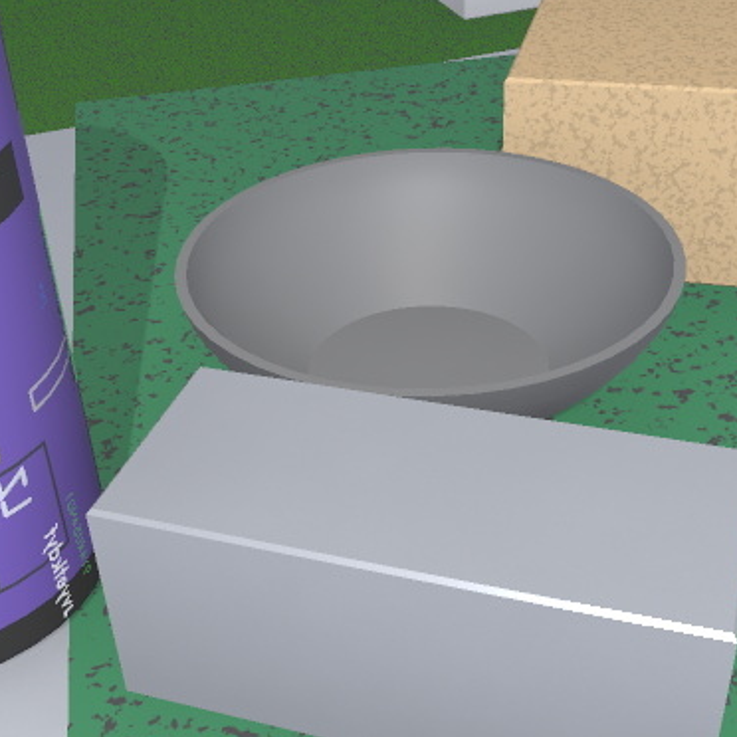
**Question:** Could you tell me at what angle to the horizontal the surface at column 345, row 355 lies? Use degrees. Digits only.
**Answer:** 0

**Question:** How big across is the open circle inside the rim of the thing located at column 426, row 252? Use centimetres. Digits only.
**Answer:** 10

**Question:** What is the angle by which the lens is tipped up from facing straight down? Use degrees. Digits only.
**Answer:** 57

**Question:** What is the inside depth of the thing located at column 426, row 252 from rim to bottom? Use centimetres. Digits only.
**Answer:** 3

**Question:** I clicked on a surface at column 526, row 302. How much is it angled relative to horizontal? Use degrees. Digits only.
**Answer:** 40

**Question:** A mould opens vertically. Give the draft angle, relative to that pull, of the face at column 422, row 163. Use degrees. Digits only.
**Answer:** 18

